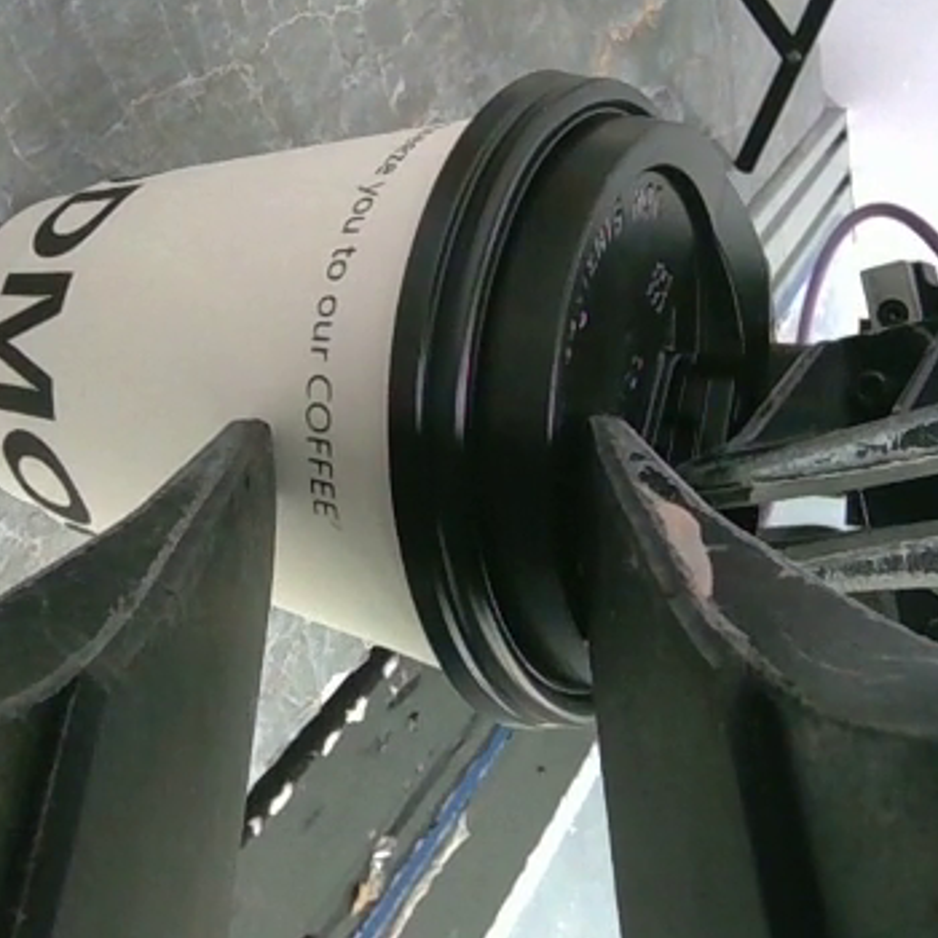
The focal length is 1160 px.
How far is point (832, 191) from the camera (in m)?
0.712
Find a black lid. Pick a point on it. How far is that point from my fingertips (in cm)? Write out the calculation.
Where the fingertips would meet: at (421, 448), depth: about 14.9 cm
Black lid: at (588, 258), depth: about 14.2 cm
Forward = object depth - fingertip depth = 14.2 - 14.9 = -0.7 cm
Right of the fingertips: about 2.1 cm
Down from the fingertips: about -2.4 cm
Straight-line distance = sqrt(forward^2 + right^2 + down^2) = sqrt((-0.7)^2 + 2.1^2 + (-2.4)^2) = 3.3 cm
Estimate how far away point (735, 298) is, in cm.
17.7
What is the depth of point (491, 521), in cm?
13.6
